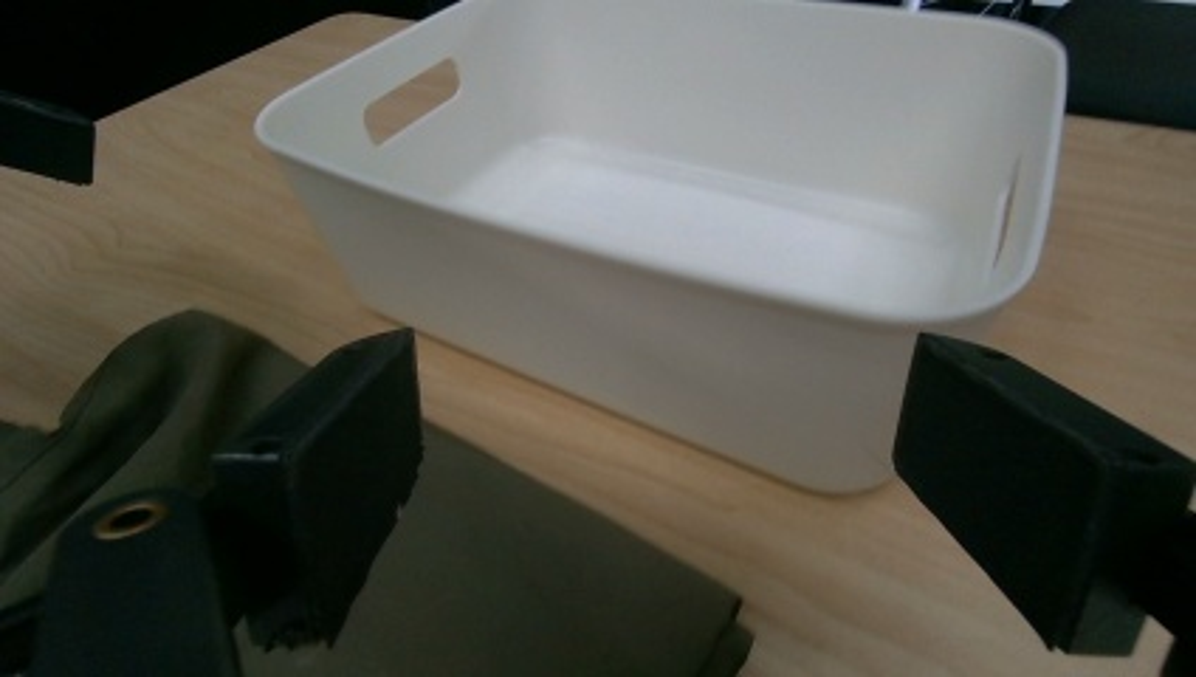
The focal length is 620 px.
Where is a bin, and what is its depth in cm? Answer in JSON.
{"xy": [678, 212], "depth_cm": 33.3}
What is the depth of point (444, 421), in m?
0.246
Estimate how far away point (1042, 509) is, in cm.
6.8
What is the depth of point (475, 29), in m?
0.328
